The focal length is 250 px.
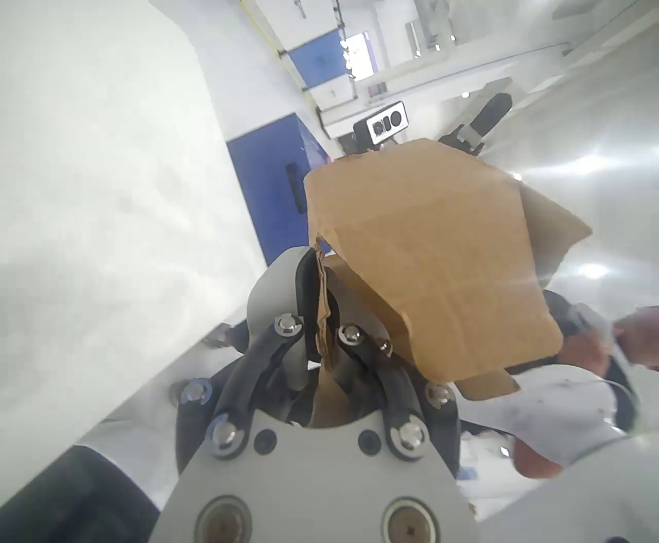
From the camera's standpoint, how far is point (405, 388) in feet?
0.25

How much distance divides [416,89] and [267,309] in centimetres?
659.8

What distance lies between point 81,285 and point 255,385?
0.900 ft

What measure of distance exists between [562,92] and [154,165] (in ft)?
23.41

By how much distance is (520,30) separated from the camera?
3929 millimetres

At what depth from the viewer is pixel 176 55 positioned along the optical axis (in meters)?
0.45

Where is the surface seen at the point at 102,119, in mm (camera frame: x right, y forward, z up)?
(-276, 290, 192)

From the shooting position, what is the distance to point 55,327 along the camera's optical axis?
20.6 centimetres

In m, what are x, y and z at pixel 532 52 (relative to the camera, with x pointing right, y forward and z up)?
(3.977, 4.094, 4.094)

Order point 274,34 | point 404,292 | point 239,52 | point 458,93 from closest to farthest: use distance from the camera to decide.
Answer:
point 404,292 → point 239,52 → point 274,34 → point 458,93

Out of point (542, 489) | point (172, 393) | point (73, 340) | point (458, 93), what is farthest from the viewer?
point (458, 93)

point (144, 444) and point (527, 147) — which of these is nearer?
point (144, 444)

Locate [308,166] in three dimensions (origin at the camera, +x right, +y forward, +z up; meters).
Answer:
(-0.034, 0.688, 0.294)

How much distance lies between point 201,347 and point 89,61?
3.826 feet

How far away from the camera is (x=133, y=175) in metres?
0.32

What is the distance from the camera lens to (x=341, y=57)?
166.70 inches

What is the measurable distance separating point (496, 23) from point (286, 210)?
6.56 m

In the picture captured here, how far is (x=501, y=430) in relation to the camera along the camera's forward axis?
1.223ft

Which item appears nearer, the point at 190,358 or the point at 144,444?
the point at 144,444

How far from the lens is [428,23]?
461.2 cm

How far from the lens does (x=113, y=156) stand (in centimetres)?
29.7

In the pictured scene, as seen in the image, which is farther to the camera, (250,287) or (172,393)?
(172,393)

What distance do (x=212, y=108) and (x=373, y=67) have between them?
6466mm
